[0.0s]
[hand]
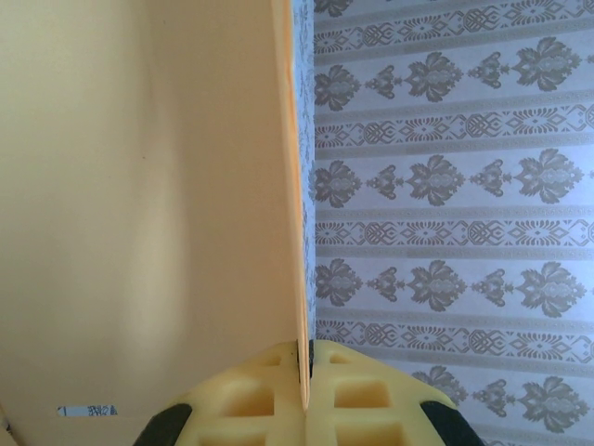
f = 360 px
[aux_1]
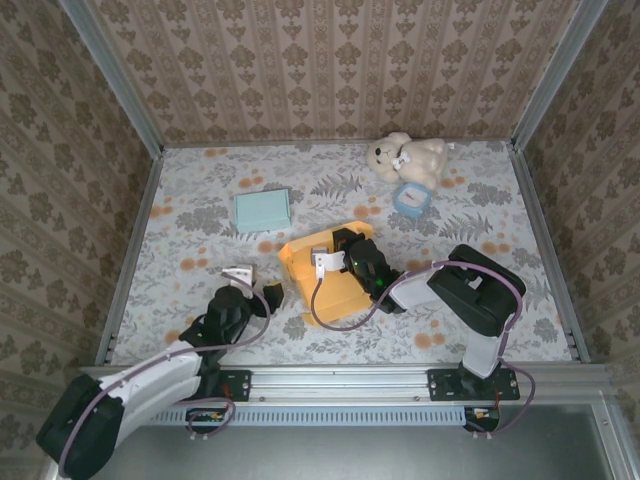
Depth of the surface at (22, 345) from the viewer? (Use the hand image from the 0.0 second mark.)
12.7 cm or so.
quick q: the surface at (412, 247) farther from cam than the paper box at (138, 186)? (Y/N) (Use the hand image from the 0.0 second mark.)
Y
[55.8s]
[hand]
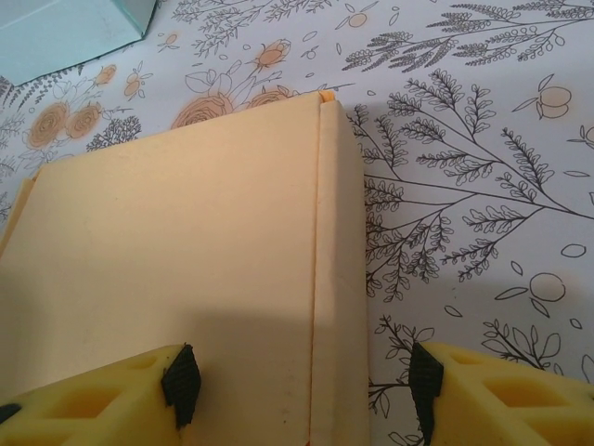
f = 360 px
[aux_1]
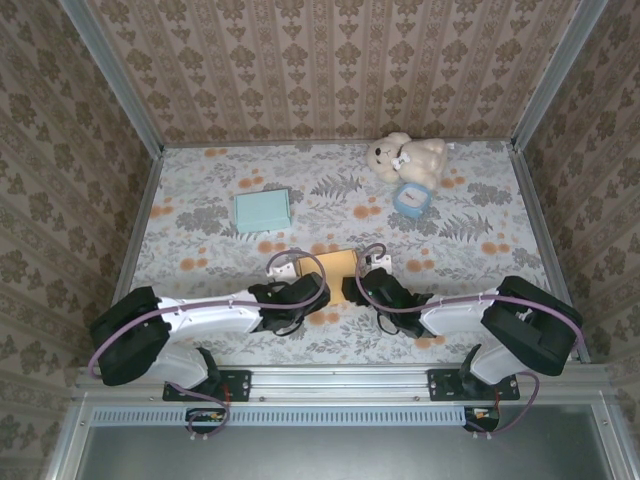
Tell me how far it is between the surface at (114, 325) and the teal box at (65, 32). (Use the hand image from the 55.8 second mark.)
That's roughly 24.4 cm.
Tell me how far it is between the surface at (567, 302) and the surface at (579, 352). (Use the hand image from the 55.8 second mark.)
I'd say 1.4 cm.
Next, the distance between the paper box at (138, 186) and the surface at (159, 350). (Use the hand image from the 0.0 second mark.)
Looks like 6.1 cm.
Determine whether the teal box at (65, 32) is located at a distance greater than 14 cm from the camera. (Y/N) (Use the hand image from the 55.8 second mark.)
Y
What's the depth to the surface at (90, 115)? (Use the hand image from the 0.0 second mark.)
11.4 cm from the camera.
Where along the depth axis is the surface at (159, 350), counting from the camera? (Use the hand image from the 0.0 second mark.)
It's 13.4 cm away.
